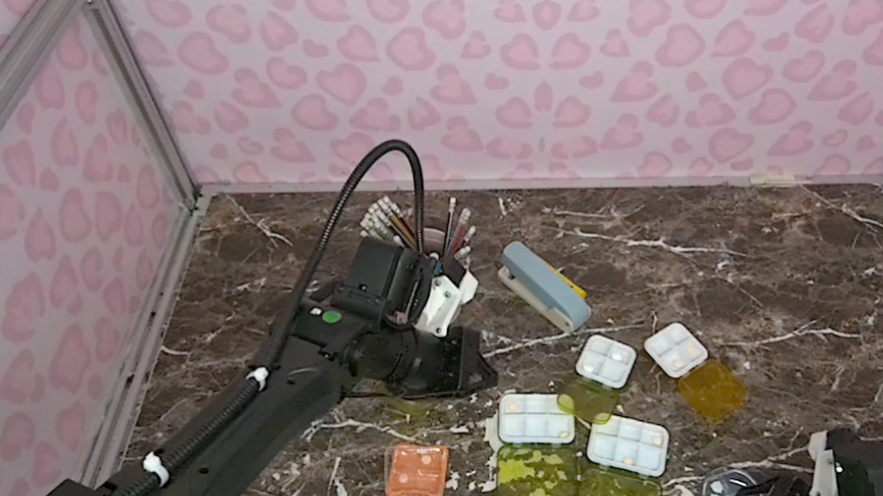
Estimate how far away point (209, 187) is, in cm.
126.6
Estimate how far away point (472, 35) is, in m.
1.068
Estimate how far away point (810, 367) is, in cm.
101.8
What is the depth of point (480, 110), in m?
1.162
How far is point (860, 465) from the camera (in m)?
0.691
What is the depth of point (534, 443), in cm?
93.4
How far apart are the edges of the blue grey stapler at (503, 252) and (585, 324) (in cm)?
15.8
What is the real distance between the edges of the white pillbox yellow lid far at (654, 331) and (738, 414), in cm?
15.3
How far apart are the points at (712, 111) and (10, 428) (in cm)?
103.5
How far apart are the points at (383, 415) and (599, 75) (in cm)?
58.2
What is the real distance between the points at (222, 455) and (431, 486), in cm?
44.9
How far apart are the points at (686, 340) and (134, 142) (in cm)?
86.6
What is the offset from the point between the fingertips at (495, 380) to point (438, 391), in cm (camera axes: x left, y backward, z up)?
5.5, 9.0, 0.5
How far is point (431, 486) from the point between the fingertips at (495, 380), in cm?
17.9
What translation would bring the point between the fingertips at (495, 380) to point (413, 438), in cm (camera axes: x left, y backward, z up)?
10.6, -12.9, -9.7
